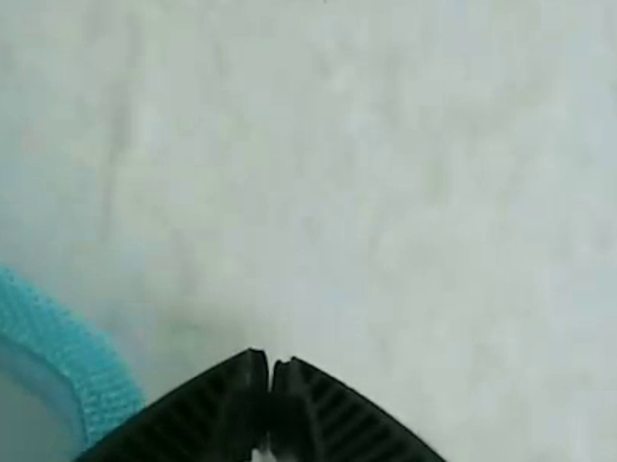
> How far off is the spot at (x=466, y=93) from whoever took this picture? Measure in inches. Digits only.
7.0
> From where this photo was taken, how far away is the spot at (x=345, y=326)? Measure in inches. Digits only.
6.5
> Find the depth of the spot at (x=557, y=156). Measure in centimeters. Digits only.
17.8
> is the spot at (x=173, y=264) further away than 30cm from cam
No
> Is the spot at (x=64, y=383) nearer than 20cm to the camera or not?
Yes
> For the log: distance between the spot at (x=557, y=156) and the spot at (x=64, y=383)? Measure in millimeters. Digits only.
128
